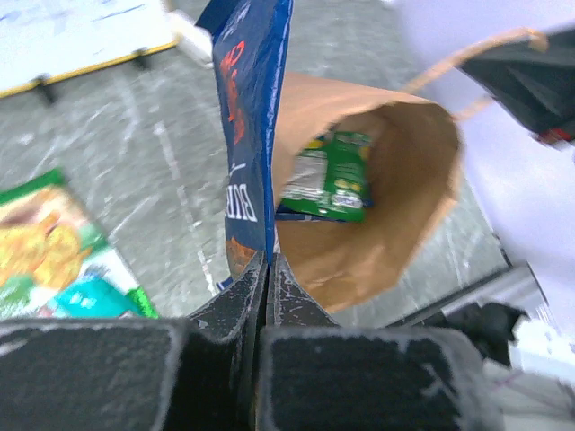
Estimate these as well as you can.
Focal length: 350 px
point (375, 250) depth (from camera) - 472 mm.
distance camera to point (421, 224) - 416 mm.
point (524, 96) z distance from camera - 260 mm.
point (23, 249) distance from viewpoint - 421 mm.
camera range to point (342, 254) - 512 mm.
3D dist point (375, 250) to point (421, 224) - 78 mm.
